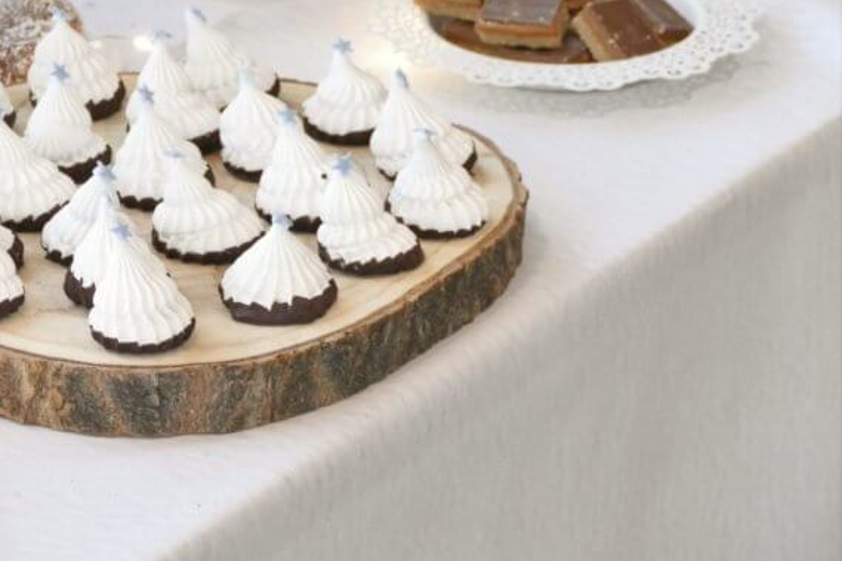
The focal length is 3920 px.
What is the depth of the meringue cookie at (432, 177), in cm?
175.9
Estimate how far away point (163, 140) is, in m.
1.776
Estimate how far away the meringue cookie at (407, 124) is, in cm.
180.2
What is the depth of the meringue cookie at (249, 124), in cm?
181.0
